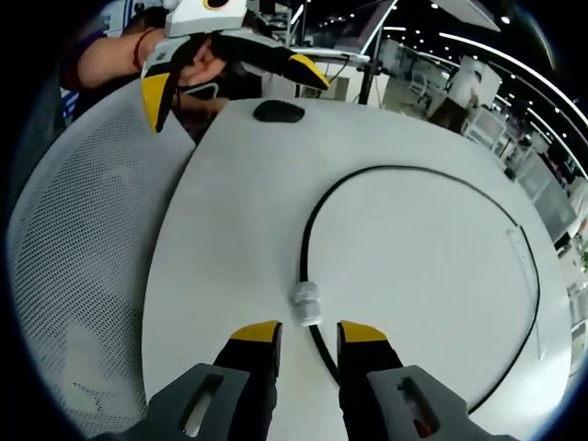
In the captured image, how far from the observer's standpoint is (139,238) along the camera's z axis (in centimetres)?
17.7

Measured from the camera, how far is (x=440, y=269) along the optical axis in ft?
0.546

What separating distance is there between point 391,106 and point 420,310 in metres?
3.872

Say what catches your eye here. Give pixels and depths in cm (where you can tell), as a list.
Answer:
- gland [306, 305]: 13.3 cm
- cable [323, 353]

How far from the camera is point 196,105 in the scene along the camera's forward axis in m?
0.711

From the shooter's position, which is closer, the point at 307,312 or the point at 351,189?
the point at 307,312

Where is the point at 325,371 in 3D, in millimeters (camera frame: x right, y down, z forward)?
(22, 111, 112)

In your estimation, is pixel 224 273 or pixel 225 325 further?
pixel 224 273

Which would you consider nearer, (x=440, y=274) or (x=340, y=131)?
(x=440, y=274)

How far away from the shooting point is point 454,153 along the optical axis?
1.203ft

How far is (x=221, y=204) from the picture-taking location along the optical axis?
0.677ft

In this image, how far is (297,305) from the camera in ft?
0.450

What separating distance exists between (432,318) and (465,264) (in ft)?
0.319

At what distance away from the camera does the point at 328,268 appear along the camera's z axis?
6.53 inches

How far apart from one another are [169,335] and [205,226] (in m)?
0.113

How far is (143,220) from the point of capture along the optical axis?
0.188 metres

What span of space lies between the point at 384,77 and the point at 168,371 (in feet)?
6.877

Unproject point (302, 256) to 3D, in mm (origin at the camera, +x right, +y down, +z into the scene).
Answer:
(7, 31, 169)
